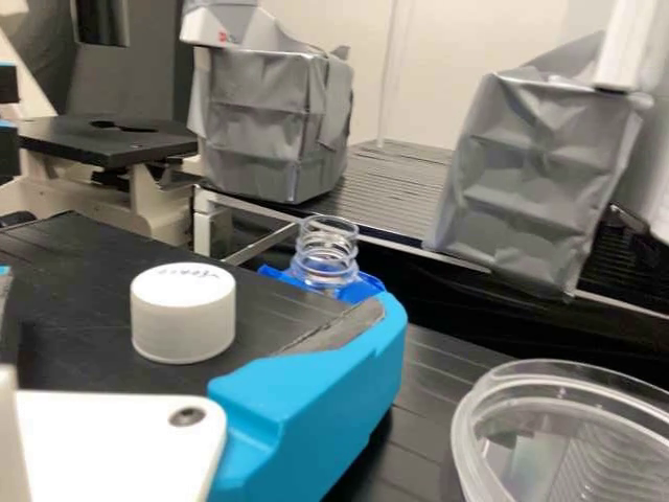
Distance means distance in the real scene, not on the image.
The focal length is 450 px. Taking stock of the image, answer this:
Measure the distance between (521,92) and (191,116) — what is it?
0.261 m

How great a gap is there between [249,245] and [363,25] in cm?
64.8

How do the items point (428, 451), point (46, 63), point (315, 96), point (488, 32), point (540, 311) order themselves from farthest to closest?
point (46, 63) → point (488, 32) → point (540, 311) → point (315, 96) → point (428, 451)

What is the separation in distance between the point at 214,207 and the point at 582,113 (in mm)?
295

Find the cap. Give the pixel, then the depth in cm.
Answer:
(184, 311), 17.2 cm

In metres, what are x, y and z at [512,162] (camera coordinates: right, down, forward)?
(0.103, -0.052, 0.265)

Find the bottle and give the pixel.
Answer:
(326, 251)

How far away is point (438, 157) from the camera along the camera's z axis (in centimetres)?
71.8

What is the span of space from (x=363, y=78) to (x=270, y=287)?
830 millimetres

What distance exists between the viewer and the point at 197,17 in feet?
1.085

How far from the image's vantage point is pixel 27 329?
0.196 m

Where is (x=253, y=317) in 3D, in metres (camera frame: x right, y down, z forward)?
(-0.038, 0.031, 0.216)

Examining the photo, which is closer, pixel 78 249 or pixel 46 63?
pixel 78 249

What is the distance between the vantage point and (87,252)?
0.271 m

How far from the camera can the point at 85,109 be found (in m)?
1.144

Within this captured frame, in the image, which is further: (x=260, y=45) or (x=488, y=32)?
(x=488, y=32)

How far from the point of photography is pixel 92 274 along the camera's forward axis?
0.808 ft

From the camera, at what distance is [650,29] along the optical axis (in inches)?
8.73

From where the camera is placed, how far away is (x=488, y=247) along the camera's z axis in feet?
0.944
